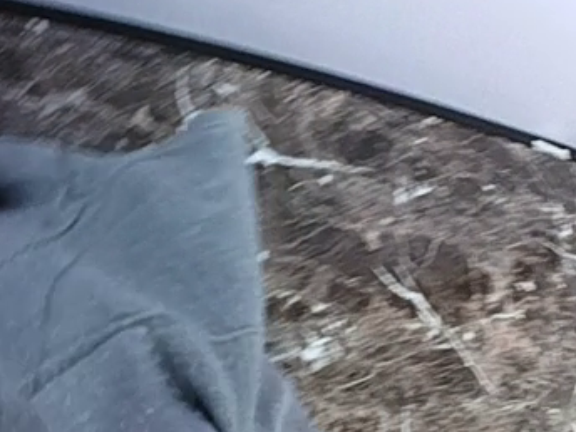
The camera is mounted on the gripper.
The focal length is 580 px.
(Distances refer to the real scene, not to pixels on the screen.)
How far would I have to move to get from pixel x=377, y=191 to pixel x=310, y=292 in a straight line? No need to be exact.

The distance is about 12 cm.

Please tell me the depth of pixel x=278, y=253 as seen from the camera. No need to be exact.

Close to 44 cm.

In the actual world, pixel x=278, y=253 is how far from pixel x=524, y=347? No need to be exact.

Looks like 28 cm.

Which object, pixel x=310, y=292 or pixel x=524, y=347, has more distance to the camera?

Pixel x=524, y=347, by depth.

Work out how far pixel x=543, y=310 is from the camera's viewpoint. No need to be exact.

Its depth is about 56 cm.

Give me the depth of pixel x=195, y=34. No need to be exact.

Roughly 50 cm.

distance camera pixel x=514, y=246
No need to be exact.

It's roughly 57 cm from the lens.

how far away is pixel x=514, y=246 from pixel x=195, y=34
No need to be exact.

About 38 cm apart.

